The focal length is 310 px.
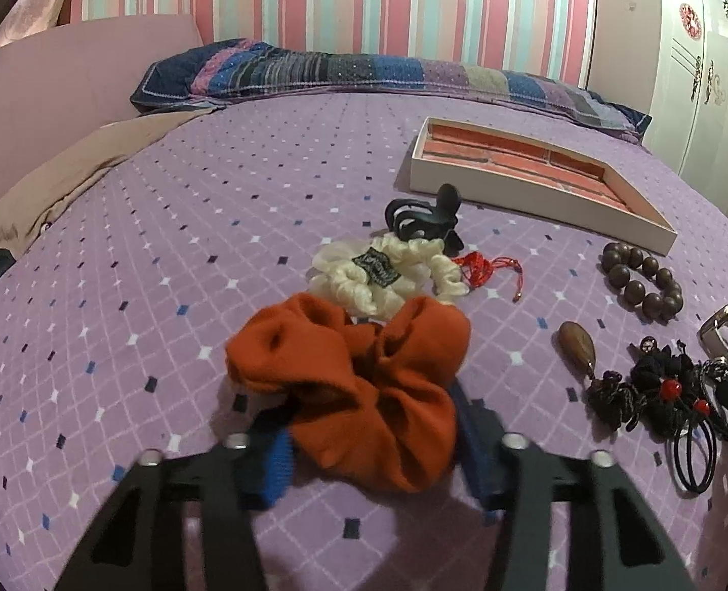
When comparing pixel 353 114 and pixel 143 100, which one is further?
pixel 143 100

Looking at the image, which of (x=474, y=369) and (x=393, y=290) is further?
(x=393, y=290)

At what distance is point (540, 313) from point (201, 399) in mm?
193

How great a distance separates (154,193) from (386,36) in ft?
5.099

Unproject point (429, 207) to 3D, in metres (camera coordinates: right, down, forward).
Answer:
(0.042, -0.058, 0.196)

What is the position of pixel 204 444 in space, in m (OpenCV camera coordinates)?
(-0.068, 0.063, 0.110)

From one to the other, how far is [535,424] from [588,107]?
1.482 metres

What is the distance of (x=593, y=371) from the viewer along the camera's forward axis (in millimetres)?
128

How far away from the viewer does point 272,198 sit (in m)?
0.276

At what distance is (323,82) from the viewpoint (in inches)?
34.03

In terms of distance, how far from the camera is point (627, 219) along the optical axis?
237 mm

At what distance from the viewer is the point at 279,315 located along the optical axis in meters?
0.110

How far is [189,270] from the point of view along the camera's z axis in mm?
193

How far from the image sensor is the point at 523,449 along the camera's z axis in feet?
0.223

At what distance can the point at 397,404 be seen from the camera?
0.095 m

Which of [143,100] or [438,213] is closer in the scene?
[438,213]

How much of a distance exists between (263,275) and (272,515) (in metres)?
0.140
